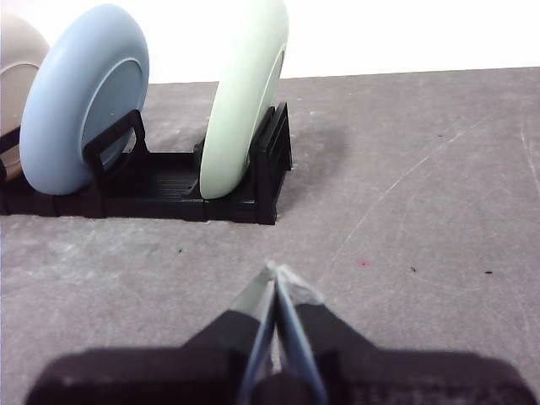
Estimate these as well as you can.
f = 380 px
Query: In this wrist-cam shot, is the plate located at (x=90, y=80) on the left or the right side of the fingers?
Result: Left.
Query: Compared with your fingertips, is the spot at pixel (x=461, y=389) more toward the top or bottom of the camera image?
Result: Bottom.
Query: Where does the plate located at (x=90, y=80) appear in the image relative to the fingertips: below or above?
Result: Above.
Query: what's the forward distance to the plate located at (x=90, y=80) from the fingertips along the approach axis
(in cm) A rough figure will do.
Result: Approximately 22 centimetres.
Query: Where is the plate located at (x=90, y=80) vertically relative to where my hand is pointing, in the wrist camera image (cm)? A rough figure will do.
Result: 5 centimetres up.
